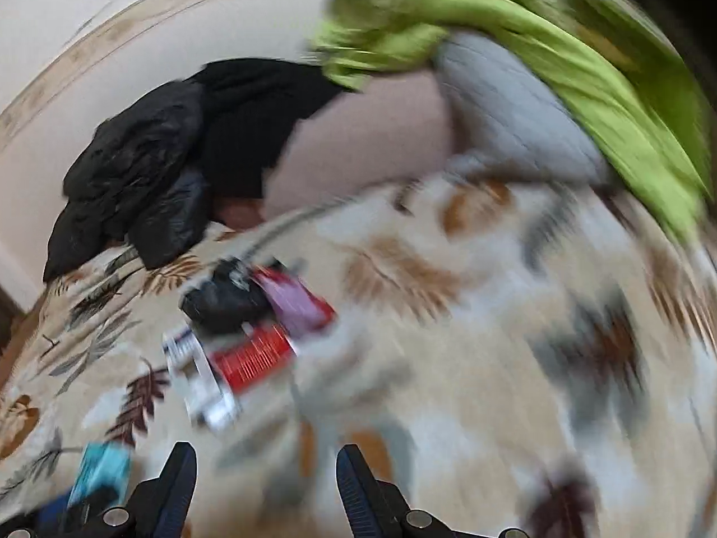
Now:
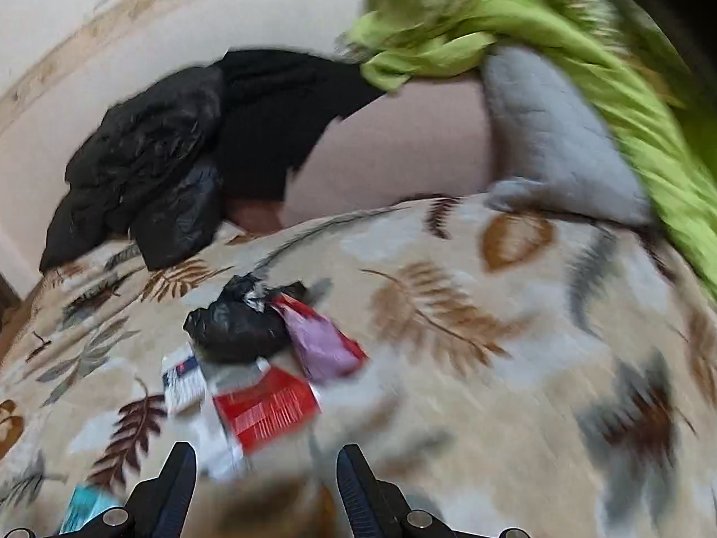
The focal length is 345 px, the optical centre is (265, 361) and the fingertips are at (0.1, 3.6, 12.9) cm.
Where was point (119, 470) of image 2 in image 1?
[129, 435]
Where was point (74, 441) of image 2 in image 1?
[87, 416]
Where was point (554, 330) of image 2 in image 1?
[508, 278]
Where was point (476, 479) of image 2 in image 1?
[440, 403]
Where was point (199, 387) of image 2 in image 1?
[194, 348]
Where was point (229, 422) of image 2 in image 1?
[222, 377]
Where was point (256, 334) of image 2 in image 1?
[241, 304]
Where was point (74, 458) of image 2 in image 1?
[88, 431]
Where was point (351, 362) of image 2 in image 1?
[321, 317]
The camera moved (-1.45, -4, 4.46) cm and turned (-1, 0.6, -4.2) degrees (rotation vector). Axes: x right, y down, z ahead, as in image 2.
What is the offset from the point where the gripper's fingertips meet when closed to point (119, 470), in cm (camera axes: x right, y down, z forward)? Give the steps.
Match in image 1: (129, 435)
Lens distortion: too large to triangulate
Depth by eye ~ 28.0 cm
Right of the camera ~ -13.1 cm
Down from the camera ~ 9.8 cm
Offset = (right, down, depth) - fingertips = (-13.1, 9.8, 28.0) - (0.1, 3.6, 12.9) = (-13.2, 6.2, 15.1) cm
Between the fingers? no
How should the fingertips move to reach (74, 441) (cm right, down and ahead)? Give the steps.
Match in image 1: (87, 416)
Lens distortion: too large to triangulate
Depth by eye ~ 30.5 cm
Right of the camera ~ -19.4 cm
Down from the camera ~ 8.1 cm
Offset = (right, down, depth) - fingertips = (-19.4, 8.1, 30.5) - (0.1, 3.6, 12.9) = (-19.5, 4.5, 17.6) cm
Between the fingers? no
